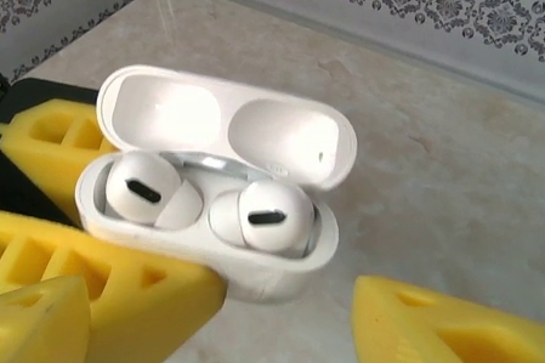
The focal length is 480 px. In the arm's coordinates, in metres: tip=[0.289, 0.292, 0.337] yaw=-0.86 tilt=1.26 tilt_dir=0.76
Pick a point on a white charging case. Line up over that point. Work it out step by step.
White charging case: pixel (280, 268)
Going straight down, the gripper lands: below the image
Offset right in the image ≈ 0.013 m
Offset up in the image ≈ 0.007 m
Image right, in the arm's axes = (cos(yaw), sin(yaw)) = (cos(-0.86), sin(-0.86)) = (0.652, -0.758)
Image up, in the arm's axes = (-sin(yaw), cos(yaw)) = (0.758, 0.652)
Move = offset right × image right + offset up × image up = 0.013 × (0.652, -0.758) + 0.007 × (0.758, 0.652) = (0.014, -0.005) m
Target = tip + move = (0.289, 0.292) + (0.014, -0.005) = (0.303, 0.287) m
Length of the move = √(0.014² + (-0.005)²) = 0.015 m
Lined up already (within 0.02 m)? 0.015 < 0.02, so yes
